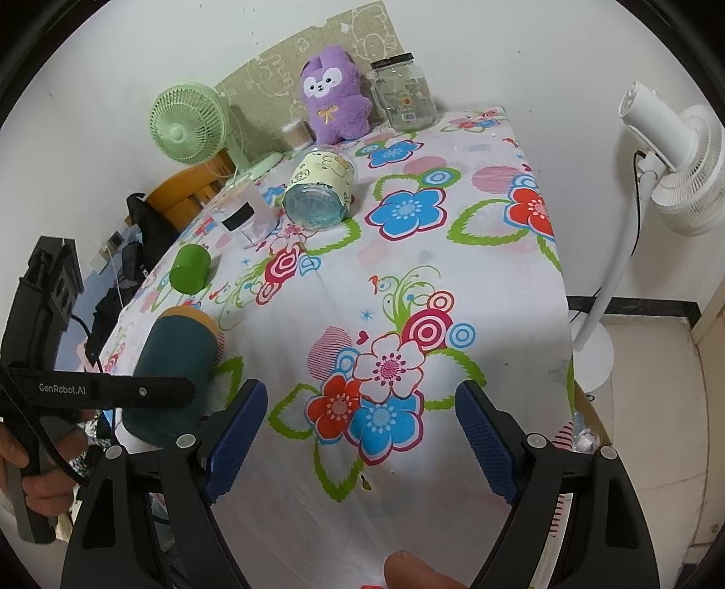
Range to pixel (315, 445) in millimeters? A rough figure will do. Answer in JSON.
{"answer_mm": 143}
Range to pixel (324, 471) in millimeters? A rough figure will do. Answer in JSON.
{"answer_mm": 131}
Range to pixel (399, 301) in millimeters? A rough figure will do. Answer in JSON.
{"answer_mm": 185}
